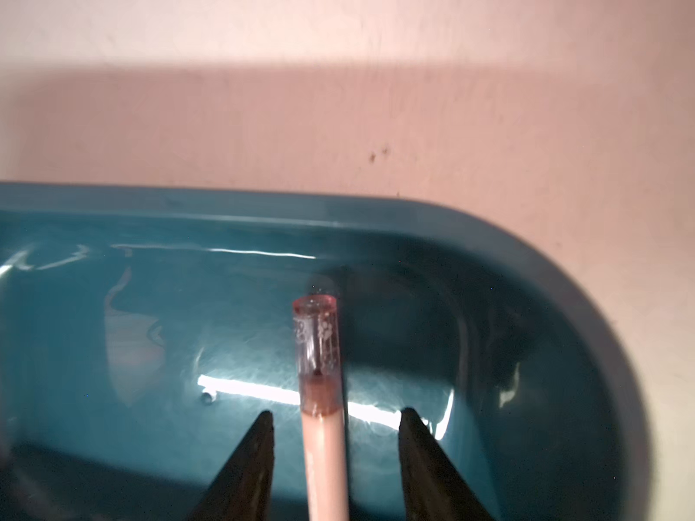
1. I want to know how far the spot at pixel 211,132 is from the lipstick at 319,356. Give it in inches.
3.8 inches.
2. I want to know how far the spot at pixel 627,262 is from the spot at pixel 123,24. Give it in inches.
8.5 inches.
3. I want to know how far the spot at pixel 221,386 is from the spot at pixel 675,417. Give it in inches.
7.3 inches.
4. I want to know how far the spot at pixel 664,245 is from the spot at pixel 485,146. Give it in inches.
2.8 inches.
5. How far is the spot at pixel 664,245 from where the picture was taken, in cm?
10.6 centimetres.
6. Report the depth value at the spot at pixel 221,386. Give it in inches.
5.3 inches.
